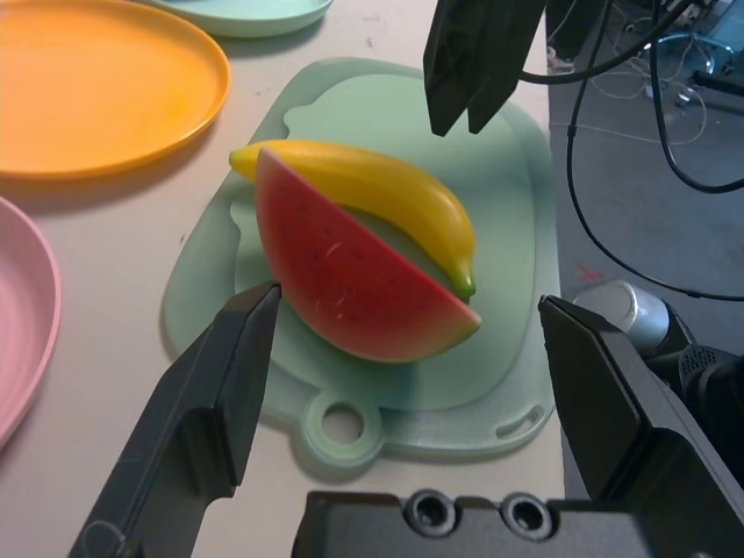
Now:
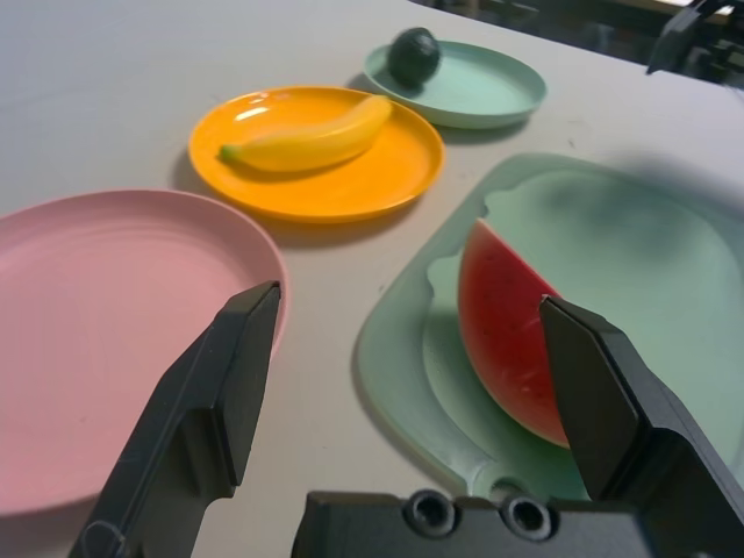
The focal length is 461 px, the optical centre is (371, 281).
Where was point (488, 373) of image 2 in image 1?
[303, 307]
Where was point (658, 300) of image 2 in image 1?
[462, 195]
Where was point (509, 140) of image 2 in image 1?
[304, 46]
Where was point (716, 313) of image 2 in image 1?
[510, 198]
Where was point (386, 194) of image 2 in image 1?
[172, 127]
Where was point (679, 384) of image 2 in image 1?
[484, 271]
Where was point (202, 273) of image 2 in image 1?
out of view
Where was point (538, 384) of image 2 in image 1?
[348, 309]
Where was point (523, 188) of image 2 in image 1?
[325, 100]
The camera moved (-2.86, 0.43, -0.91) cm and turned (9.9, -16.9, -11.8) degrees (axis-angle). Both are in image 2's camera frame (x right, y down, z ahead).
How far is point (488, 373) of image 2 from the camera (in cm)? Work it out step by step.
In image 1: (303, 307)
Lens distortion: small
With the camera's turn undone = (303, 307) rotated by (-9.9, 16.9, 11.8) degrees = (427, 388)
Parallax in x = 427 - 488 = -61 px
Pixels from centre = 427 - 371 = 56 px
Depth = (focal length × move right - pixels from centre × move ahead) / parallax = (461 × (-2.86) - 56 × (-0.91)) / (-61) = (-1318.46 - (-50.96)) / (-61) = -1267.5 / (-61) = 20.8 cm
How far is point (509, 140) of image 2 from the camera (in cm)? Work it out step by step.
In image 1: (304, 46)
Lens distortion: small
With the camera's turn undone = (304, 46) rotated by (-9.9, 16.9, 11.8) degrees = (479, 142)
Parallax in x = 479 - 509 = -30 px
Pixels from centre = 479 - 371 = 108 px
Depth = (focal length × move right - pixels from centre × move ahead) / parallax = (461 × (-2.86) - 108 × (-0.91)) / (-30) = (-1318.46 - (-98.28)) / (-30) = -1220.18 / (-30) = 40.7 cm
